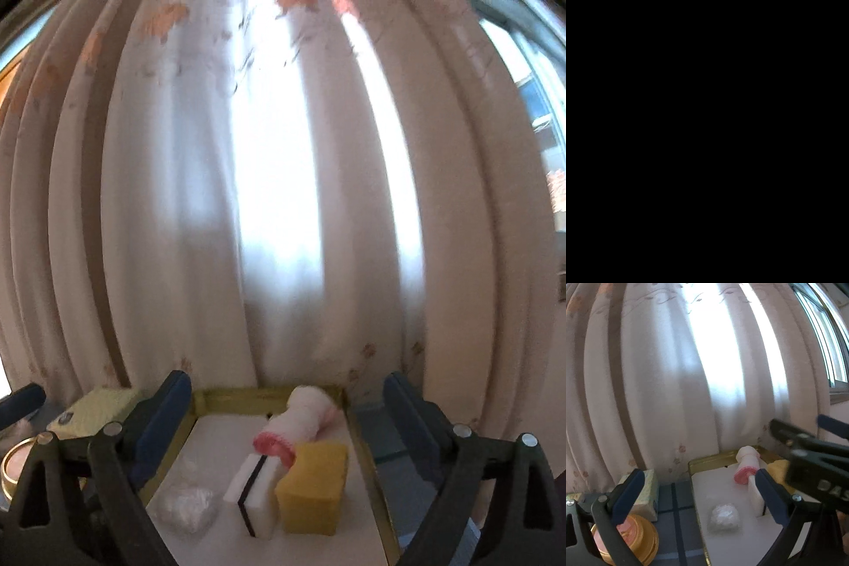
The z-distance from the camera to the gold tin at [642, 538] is 10.5 cm.
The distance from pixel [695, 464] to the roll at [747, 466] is 13.0 cm.
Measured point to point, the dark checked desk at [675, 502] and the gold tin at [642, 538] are 13.7 cm apart.
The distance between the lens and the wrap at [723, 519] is 16.1 cm.
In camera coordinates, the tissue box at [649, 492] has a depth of 20.6 cm.
